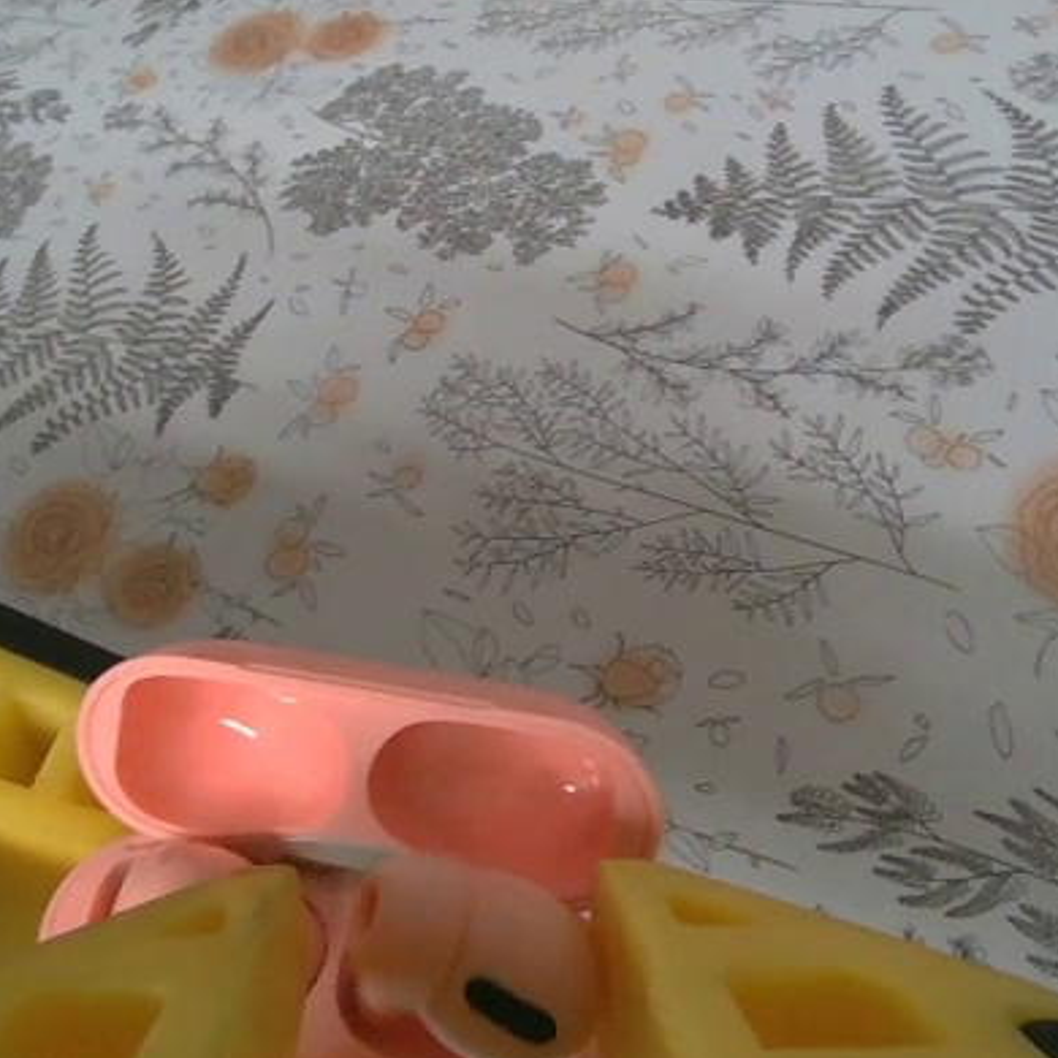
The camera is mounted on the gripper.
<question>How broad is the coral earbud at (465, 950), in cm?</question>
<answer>1.5 centimetres, roughly.</answer>
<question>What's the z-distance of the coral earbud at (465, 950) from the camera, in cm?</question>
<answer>Depth: 8.8 centimetres.</answer>
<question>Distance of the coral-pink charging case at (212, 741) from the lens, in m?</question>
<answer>It's roughly 0.111 metres from the lens.</answer>
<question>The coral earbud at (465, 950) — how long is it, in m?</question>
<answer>close to 0.023 metres</answer>
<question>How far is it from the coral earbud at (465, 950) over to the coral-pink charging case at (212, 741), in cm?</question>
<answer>3.6 centimetres</answer>
